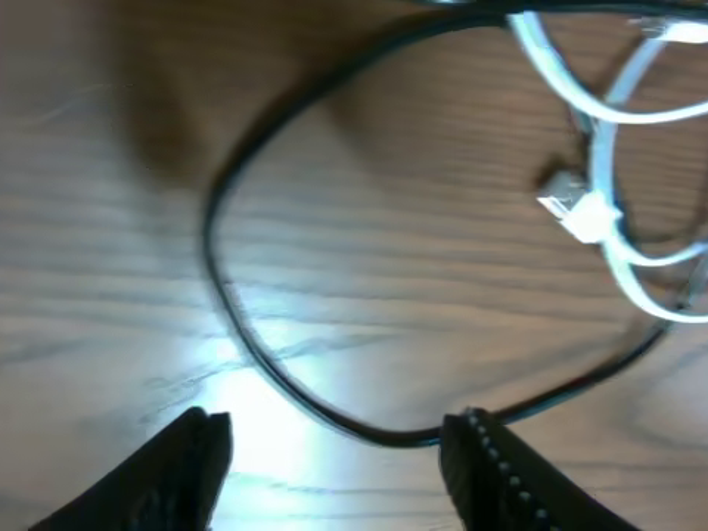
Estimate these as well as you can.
**Question:** Determine the left-right offset of the heavier-looking black curve near 418,28 from the fingertips. Give it in m.
**Answer:** 0.024 to the right

**Question:** What's the distance to the heavier-looking black curve near 418,28 from the camera position in m? Digits only.
**Answer:** 0.136

